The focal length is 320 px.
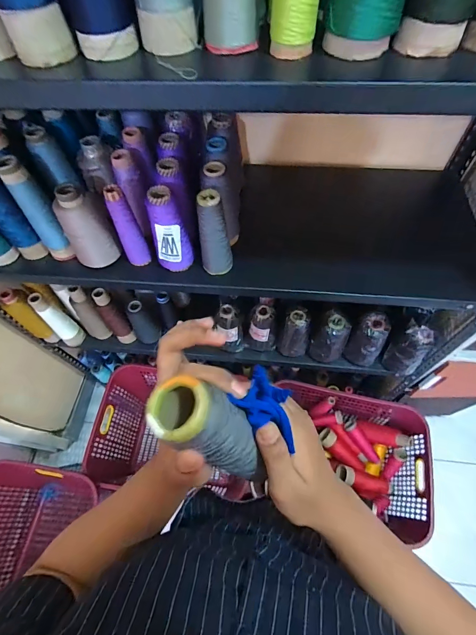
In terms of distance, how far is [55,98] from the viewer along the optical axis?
1.282 ft

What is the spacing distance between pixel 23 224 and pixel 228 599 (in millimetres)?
691

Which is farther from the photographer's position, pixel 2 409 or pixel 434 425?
pixel 434 425

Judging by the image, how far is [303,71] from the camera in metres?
0.378

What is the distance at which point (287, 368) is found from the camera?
1.226 metres

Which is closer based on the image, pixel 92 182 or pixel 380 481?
pixel 92 182

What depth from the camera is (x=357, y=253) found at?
103.6cm

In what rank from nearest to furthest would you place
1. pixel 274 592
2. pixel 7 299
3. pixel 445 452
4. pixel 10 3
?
pixel 274 592, pixel 10 3, pixel 7 299, pixel 445 452

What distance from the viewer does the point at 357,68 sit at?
1.231 ft

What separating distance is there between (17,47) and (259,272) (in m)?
0.772

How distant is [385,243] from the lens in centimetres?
98.0

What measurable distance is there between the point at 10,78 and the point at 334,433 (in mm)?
1235

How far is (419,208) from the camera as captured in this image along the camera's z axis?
0.878 metres

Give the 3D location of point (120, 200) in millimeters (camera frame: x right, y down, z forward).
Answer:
(-206, -206, 555)

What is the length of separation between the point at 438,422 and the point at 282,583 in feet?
4.961

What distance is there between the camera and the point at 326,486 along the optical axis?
0.268m

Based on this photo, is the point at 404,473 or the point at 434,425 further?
the point at 434,425

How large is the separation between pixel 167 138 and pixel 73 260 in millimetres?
327

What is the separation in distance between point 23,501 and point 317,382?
3.803ft

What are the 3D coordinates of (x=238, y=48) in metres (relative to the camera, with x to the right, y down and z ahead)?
(0.001, -0.303, 0.357)

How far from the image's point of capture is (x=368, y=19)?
31.7 centimetres

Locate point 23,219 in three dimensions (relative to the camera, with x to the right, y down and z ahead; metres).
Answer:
(-0.425, -0.193, 0.628)

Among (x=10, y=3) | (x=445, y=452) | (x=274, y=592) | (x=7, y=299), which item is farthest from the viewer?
(x=445, y=452)
